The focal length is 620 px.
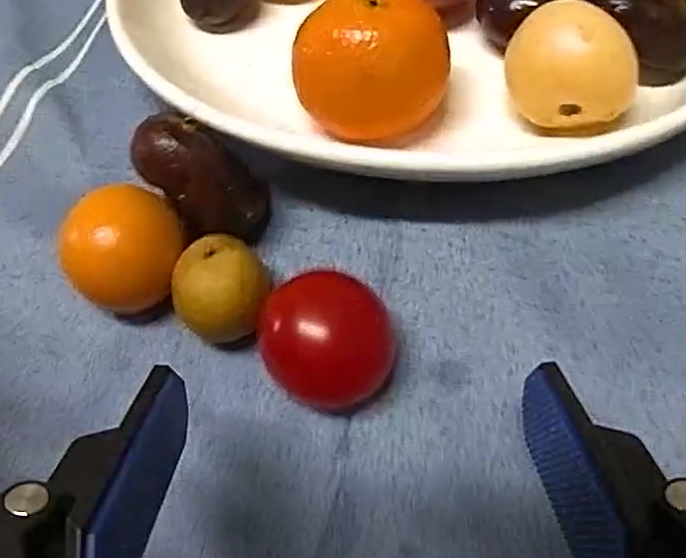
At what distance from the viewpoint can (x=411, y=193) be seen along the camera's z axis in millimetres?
172

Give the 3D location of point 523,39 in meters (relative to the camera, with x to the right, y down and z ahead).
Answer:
(0.050, -0.066, 0.157)

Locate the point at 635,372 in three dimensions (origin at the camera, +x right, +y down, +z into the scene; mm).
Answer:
(72, 24, 140)

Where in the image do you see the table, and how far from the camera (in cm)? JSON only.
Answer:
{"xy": [667, 316], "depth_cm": 14.5}

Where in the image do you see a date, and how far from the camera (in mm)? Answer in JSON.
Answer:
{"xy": [198, 177], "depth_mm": 153}

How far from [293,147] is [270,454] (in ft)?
0.246

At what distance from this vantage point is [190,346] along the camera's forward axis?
16.2 centimetres

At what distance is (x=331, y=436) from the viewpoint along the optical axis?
0.477 feet

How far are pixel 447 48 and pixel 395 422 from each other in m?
0.101

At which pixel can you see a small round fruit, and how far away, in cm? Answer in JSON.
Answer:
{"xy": [219, 289], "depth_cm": 14.6}

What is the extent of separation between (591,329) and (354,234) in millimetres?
69

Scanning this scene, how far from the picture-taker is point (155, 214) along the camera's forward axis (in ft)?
0.510

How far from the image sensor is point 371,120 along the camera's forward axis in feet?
0.536

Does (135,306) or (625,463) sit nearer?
(625,463)

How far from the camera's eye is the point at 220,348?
161mm

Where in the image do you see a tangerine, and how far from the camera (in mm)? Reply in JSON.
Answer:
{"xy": [119, 247], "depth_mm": 150}

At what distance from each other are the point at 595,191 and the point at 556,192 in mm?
12

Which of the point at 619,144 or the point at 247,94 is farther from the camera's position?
the point at 247,94

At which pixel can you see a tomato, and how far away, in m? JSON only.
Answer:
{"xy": [325, 340], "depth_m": 0.135}

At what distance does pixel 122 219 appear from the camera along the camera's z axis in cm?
15.2

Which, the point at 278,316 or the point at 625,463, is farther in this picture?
the point at 278,316

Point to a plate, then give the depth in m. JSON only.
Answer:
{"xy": [206, 63], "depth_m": 0.204}

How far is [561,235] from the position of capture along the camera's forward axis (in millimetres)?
160
